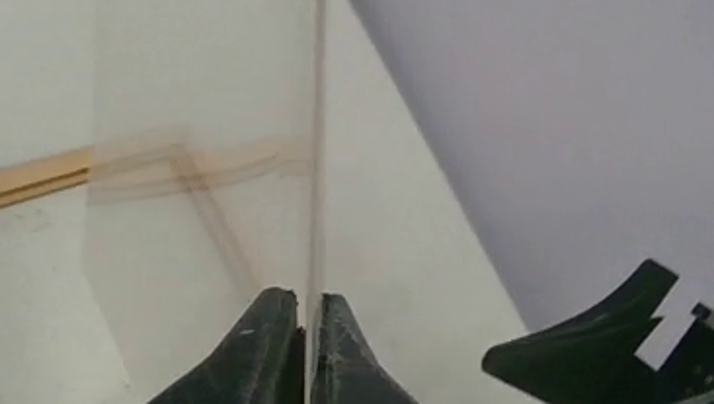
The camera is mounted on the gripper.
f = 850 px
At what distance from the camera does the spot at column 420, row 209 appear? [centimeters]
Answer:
92 centimetres
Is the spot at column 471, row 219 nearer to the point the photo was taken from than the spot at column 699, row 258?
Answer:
no
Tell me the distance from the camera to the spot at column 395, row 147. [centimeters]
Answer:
94 centimetres
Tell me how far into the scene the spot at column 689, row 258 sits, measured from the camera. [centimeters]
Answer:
90 centimetres
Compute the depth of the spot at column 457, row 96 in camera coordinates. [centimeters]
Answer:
101 centimetres
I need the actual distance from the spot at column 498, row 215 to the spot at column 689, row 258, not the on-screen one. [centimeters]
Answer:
22 centimetres
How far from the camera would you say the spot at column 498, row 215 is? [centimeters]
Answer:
101 centimetres
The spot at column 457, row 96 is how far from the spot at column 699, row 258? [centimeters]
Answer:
32 centimetres
